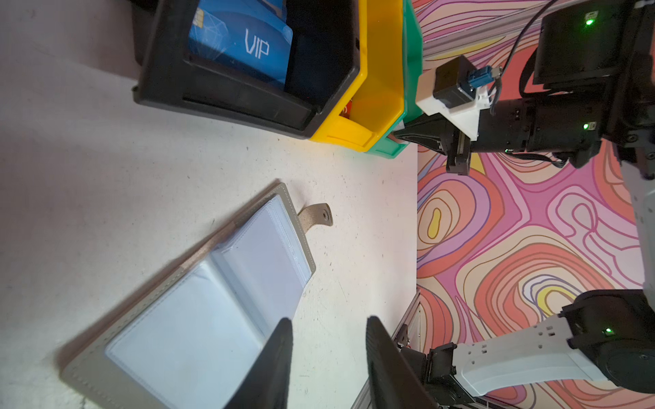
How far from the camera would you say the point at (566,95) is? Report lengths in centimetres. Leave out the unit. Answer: 23.4
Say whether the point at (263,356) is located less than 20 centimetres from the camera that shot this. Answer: yes
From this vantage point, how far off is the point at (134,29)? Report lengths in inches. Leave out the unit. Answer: 4.6
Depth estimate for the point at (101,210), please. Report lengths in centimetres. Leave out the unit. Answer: 10.9
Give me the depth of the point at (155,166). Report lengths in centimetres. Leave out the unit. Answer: 12.8
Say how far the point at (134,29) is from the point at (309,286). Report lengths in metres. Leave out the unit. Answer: 0.232
